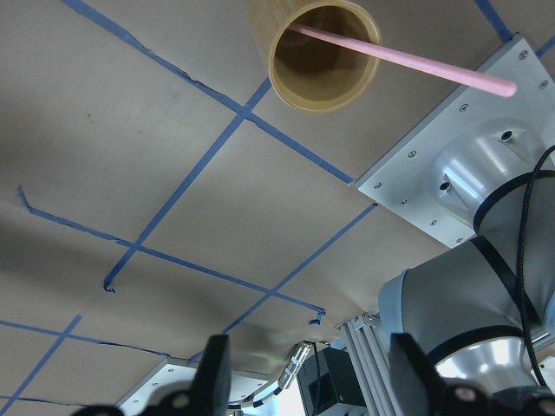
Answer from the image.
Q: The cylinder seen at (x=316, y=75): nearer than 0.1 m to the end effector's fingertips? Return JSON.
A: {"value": false}
